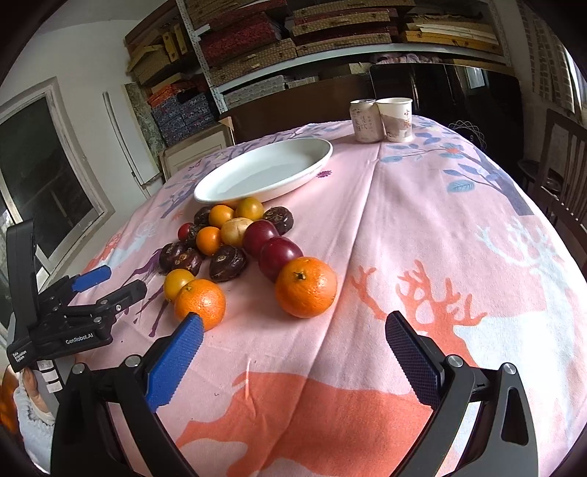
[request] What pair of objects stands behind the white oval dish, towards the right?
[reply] Two pale cups
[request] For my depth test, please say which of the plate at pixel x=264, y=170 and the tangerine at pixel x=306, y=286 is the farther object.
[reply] the plate
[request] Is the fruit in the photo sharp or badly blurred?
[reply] Sharp and clear
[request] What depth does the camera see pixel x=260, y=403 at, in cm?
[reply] 11.9 centimeters
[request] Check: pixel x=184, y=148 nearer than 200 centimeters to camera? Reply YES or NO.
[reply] YES
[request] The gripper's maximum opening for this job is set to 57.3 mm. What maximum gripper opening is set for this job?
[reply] The maximum gripper opening is 57.3 mm.
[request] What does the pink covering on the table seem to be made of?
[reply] Printed fabric
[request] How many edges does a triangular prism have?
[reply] A triangular prism has nine edges.
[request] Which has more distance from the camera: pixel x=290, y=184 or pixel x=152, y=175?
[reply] pixel x=152, y=175
